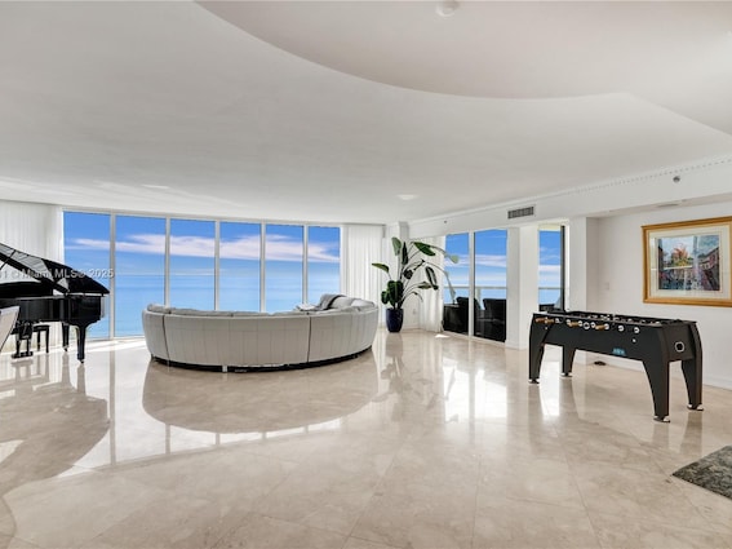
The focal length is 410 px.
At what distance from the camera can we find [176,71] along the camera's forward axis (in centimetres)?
252

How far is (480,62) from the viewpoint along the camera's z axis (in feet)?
6.34

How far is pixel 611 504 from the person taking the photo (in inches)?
92.4

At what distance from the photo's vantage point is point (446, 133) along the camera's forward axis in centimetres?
366

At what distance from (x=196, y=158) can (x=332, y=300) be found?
445cm

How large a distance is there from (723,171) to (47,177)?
793 cm

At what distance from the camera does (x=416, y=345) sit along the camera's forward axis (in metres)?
7.61

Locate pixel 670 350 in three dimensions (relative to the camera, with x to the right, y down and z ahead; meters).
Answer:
(2.75, 0.69, 3.77)

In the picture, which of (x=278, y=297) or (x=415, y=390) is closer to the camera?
(x=415, y=390)

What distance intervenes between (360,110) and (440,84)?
3.60ft

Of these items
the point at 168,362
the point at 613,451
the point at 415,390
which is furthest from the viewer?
the point at 168,362

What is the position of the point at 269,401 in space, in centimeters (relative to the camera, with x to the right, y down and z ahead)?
(-99, 129, 420)

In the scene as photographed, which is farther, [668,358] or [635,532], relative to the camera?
[668,358]

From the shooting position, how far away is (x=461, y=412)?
3.86 metres

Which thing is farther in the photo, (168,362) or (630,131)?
(168,362)

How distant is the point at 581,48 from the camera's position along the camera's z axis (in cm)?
181

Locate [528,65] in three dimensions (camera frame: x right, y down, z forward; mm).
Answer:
(762, -980, 1949)

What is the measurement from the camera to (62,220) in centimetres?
764

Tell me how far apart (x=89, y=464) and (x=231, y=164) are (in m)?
3.22

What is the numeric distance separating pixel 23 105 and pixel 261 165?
220 cm

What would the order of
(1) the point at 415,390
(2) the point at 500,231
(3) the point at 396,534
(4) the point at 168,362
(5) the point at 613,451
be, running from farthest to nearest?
(2) the point at 500,231 > (4) the point at 168,362 > (1) the point at 415,390 > (5) the point at 613,451 > (3) the point at 396,534

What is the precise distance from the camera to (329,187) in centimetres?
604

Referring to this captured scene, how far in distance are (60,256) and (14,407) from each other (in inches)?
181
